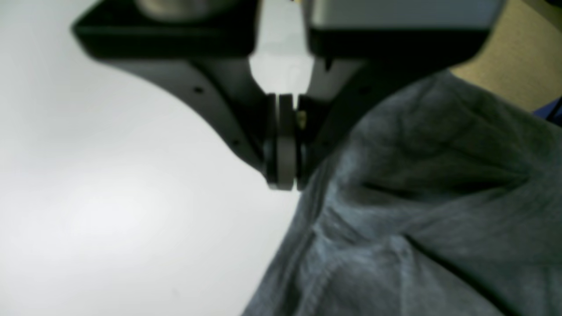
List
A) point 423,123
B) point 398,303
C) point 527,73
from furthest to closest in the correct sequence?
point 527,73
point 423,123
point 398,303

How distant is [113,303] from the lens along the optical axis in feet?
0.521

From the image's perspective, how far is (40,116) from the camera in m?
0.200

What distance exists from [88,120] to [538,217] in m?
0.367

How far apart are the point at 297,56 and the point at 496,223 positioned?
0.212 m

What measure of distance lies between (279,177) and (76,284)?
171 mm

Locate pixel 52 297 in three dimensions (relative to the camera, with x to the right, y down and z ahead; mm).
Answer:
(-157, 95, 158)

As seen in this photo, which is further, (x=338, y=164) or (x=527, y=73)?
(x=527, y=73)

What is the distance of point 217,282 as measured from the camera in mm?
164

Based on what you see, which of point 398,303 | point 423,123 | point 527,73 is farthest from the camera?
point 527,73

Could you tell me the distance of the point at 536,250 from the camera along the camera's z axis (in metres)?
0.171

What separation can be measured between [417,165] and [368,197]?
51 millimetres

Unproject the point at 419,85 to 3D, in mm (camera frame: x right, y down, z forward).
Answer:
(128, -67, 220)

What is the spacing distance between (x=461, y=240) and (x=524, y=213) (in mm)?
58

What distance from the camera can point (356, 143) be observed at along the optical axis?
0.652 ft

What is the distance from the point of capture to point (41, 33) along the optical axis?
0.228 m

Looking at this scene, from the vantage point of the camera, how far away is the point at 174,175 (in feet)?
0.615

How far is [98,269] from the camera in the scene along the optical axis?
165mm

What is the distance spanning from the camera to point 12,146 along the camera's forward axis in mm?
191

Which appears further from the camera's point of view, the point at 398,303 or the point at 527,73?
the point at 527,73

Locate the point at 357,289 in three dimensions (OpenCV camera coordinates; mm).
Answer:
(52, 89, 163)

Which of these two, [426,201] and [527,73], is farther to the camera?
[527,73]

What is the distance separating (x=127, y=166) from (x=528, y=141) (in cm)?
33.6
